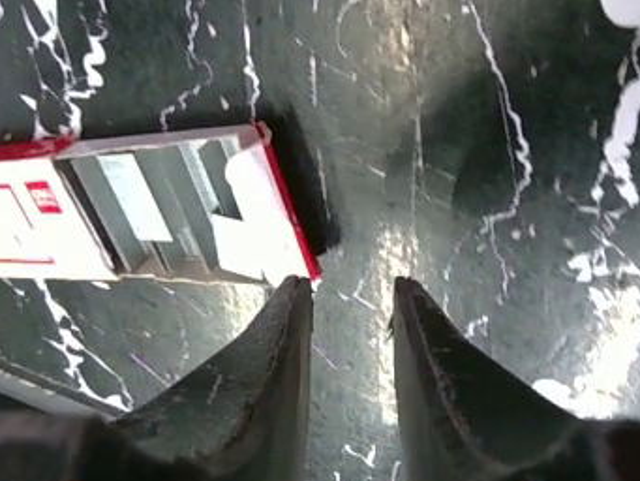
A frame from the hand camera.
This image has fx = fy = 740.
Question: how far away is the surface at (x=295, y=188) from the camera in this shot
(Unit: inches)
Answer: 6.7in, roughly.

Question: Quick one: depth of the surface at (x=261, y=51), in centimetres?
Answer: Roughly 15.0cm from the viewpoint.

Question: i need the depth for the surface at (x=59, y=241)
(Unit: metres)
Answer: 0.204m or so.

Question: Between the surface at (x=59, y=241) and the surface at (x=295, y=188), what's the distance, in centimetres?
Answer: About 7.5cm, straight-line.

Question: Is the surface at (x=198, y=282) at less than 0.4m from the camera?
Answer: yes

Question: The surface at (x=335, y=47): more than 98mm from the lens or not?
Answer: yes

